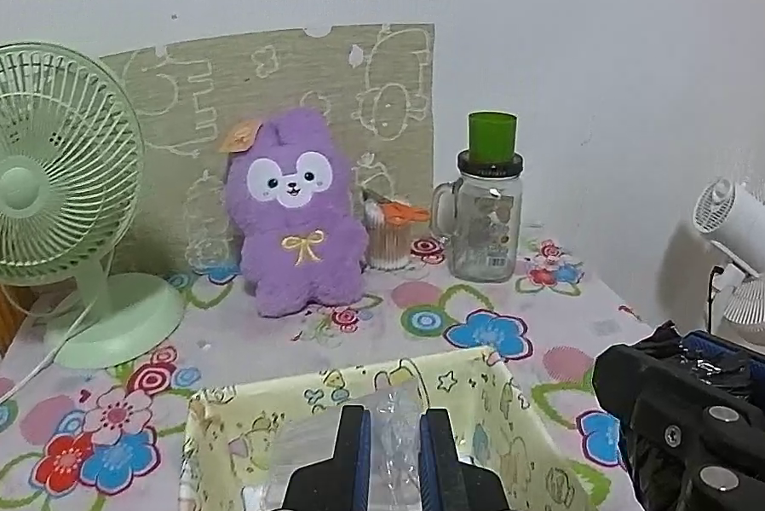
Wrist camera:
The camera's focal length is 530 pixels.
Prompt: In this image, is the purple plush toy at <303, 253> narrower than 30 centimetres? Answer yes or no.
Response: yes

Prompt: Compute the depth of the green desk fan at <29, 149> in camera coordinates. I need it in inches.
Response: about 12.7 inches

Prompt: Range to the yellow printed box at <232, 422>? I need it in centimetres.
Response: about 30.9 centimetres

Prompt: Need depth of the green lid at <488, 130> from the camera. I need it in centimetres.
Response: about 52.1 centimetres

